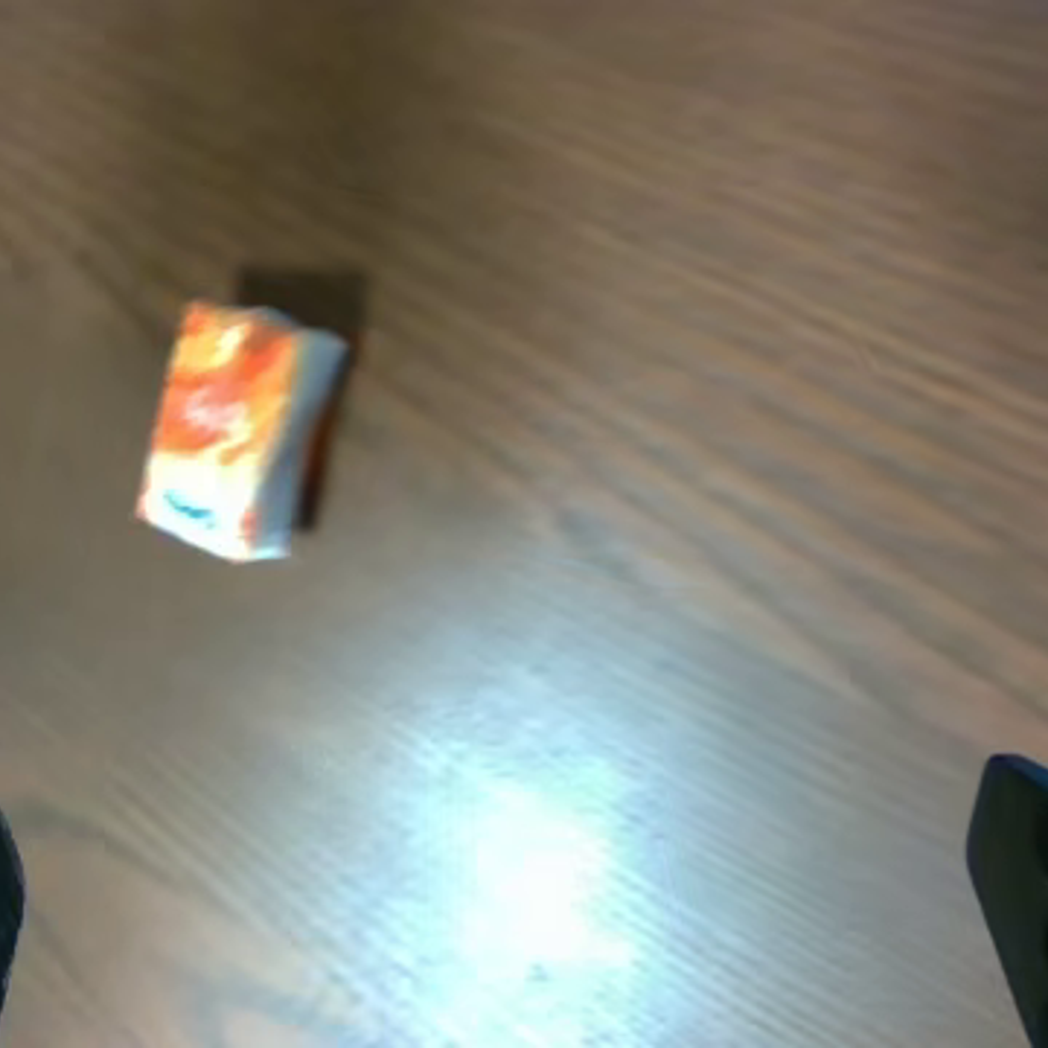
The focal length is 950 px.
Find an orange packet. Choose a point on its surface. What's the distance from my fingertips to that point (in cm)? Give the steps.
Where the fingertips would meet: at (466, 866), depth ~ 9.5 cm
Orange packet: at (254, 365), depth ~ 28.4 cm
Forward = object depth - fingertip depth = 28.4 - 9.5 = 18.9 cm
Right of the fingertips ~ -6.4 cm
Down from the fingertips ~ -8.1 cm
Straight-line distance = sqrt(forward**2 + right**2 + down**2) = sqrt(18.9**2 + (-6.4)**2 + (-8.1)**2) = 21.5 cm
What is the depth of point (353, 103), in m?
0.302
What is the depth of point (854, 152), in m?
0.245
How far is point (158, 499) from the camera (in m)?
0.305
